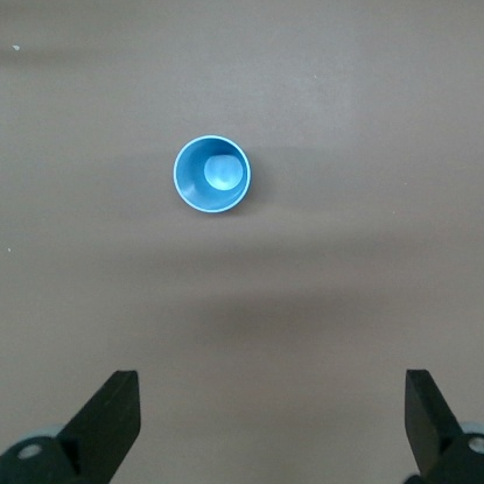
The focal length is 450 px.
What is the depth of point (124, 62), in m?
0.54
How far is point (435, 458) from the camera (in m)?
0.12
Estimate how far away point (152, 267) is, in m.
0.58
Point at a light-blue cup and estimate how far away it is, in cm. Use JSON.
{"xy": [212, 174], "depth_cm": 55.4}
